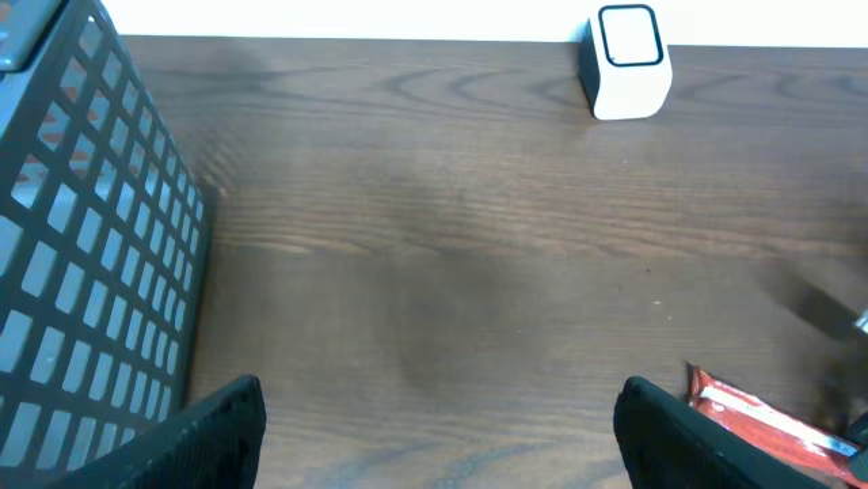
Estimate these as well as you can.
left/right distance from the fingertips to the orange snack packet 11.6 inches to the right
how much further forward from the jaw tips to the orange snack packet 7.4 inches
Relative to the claw's center line in the wrist camera, how far up or down is the orange snack packet? 9.3 inches down
